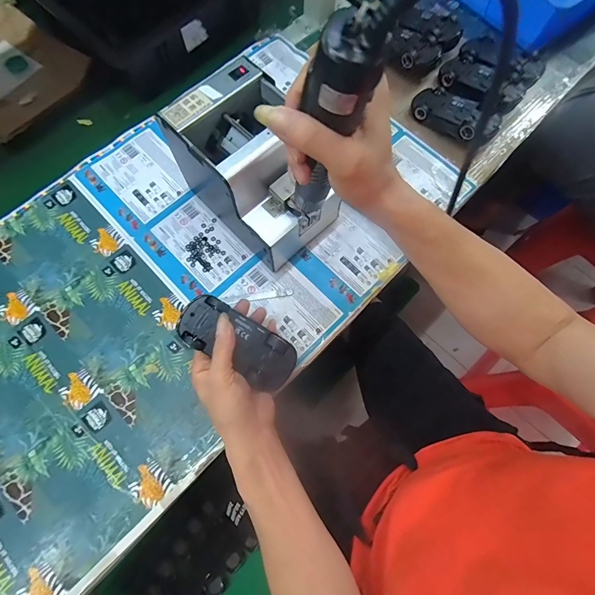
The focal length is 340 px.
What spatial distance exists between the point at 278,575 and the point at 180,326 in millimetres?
263

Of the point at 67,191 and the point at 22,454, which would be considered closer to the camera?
the point at 22,454

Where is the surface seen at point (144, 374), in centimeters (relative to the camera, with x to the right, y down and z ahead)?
(-19.1, 9.6, 42.2)

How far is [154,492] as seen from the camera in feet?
1.254

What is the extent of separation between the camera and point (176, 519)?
1.029 m

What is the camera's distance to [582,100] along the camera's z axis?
559 mm

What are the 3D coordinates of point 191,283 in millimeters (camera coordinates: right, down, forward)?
(-145, -19, 460)

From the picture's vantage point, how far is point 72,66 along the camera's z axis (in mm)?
574

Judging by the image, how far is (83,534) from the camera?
14.65 inches

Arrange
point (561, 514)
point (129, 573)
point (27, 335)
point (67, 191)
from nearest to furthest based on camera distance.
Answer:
point (561, 514) → point (27, 335) → point (67, 191) → point (129, 573)

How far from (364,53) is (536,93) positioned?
1.930 ft

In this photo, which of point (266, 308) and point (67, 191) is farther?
point (67, 191)

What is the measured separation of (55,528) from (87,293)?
275 millimetres

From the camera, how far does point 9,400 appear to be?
0.412m

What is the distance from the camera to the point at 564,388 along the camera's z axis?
310 millimetres

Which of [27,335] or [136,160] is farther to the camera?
[136,160]

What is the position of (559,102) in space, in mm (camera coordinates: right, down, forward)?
(451, -336, 580)

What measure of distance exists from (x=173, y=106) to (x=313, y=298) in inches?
10.83

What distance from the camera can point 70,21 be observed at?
49.6 centimetres

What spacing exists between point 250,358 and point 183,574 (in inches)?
39.49

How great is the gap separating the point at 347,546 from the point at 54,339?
47.6 cm

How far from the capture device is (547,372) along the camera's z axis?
1.058ft

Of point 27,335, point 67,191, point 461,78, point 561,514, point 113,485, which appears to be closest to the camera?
point 561,514
